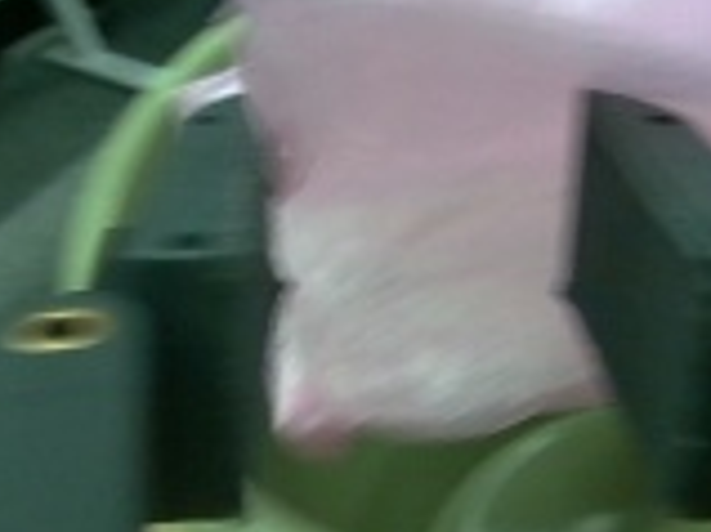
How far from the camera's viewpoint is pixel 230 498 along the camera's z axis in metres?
0.090

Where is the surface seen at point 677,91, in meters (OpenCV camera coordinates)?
(0.042, -0.023, 0.126)

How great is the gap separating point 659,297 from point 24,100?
2.196 meters

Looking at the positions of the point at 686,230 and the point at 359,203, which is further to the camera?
the point at 359,203

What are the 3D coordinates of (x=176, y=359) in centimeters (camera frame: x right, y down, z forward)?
(-1.5, 0.8, 8.4)

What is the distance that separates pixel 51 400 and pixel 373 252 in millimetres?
84

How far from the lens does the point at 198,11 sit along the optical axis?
7.279ft

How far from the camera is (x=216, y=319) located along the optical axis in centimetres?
8.3

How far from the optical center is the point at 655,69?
4.95 inches

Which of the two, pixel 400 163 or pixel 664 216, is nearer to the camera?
pixel 664 216

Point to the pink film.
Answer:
(650, 73)

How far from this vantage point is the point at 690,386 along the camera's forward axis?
0.083 m

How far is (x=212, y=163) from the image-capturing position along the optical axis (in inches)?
3.81

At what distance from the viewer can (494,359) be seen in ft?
0.476

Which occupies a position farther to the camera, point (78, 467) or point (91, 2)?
point (91, 2)

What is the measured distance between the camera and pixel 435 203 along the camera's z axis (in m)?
0.144

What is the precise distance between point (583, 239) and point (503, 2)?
1.59 inches

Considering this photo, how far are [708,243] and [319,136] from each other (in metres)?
0.077
